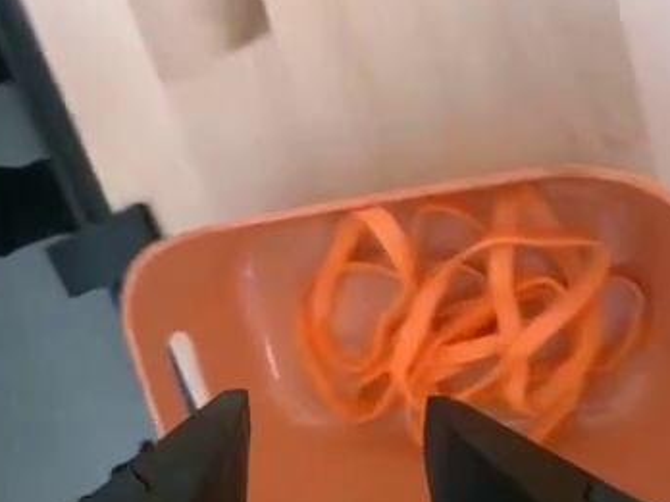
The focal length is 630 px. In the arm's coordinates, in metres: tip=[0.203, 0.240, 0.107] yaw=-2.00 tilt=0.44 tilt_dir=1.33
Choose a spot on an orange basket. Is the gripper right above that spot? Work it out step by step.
Orange basket: pixel (436, 326)
Where the gripper would land: (450, 256)
Offset right in the image ~ -0.002 m
Offset up in the image ~ -0.026 m
Image right, in the arm's axes = (cos(yaw), sin(yaw)) = (cos(-2.00), sin(-2.00)) = (-0.416, -0.909)
Image up, in the arm's axes = (-sin(yaw), cos(yaw)) = (0.909, -0.416)
Move = offset right * image right + offset up * image up = -0.002 * (-0.416, -0.909) + (-0.026) * (0.909, -0.416) = (-0.023, 0.013) m
Goal = tip + move = (0.203, 0.240) + (-0.023, 0.013) = (0.180, 0.253) m
Distance to move = sqrt((-0.023)**2 + 0.013**2) = 0.026 m
Lined up (within 0.02 m)? 0.026 >= 0.02, so no
